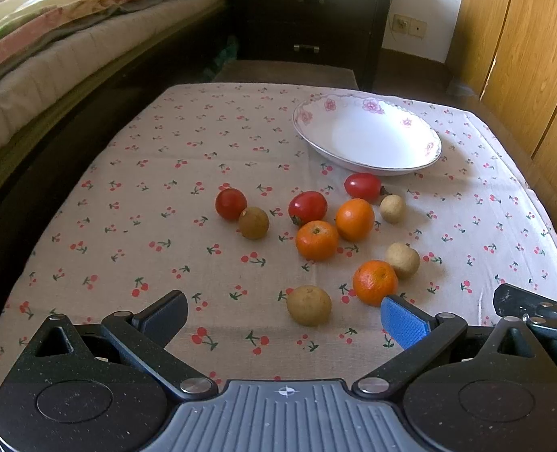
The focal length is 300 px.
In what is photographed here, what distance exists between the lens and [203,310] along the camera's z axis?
0.687 ft

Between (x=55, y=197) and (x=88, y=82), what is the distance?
0.586 ft

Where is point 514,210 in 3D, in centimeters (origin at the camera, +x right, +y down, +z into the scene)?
(29.8, -2.0, 29.6)

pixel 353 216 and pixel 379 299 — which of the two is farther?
pixel 353 216

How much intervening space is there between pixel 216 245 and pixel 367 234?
0.129m

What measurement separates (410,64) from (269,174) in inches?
54.38

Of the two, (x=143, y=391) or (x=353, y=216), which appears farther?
(x=353, y=216)

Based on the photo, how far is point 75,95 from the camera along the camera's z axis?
303 mm

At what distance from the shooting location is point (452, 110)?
46.1cm

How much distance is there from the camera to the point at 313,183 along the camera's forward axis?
0.311m

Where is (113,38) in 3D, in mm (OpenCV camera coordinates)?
(-243, -275, 329)

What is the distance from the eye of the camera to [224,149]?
0.344 meters

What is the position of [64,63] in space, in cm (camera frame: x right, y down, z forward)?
(-25.4, -19.2, 25.0)

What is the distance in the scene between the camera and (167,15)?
0.462m

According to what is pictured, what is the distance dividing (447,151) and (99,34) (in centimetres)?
51.7

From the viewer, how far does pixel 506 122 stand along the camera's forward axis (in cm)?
80.7

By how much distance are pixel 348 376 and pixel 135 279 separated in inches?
6.87

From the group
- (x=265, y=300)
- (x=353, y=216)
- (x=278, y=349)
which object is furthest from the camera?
(x=353, y=216)

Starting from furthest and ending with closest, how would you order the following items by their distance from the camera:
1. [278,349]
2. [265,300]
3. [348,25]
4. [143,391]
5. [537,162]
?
[348,25], [537,162], [265,300], [278,349], [143,391]

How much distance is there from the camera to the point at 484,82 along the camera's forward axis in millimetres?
916

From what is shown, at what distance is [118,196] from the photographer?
0.278m

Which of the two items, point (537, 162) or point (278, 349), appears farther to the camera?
point (537, 162)

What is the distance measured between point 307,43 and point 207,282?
1.029 metres
